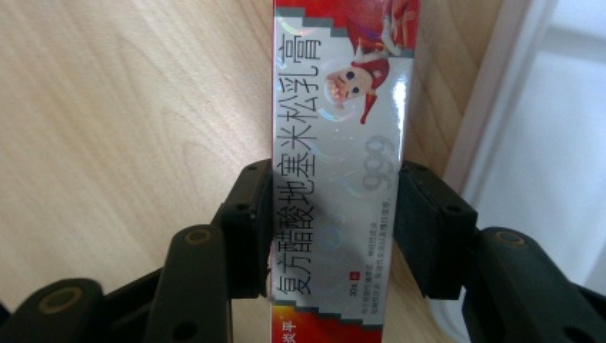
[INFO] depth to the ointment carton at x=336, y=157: 88 mm.
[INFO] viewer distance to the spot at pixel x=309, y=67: 83 mm.
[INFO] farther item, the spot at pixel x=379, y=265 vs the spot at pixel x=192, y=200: The spot at pixel x=192, y=200.
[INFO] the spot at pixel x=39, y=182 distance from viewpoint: 133 mm.
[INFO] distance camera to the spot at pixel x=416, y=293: 143 mm.
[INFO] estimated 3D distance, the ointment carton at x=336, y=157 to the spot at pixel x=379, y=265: 35 mm.
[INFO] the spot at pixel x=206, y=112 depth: 123 mm.
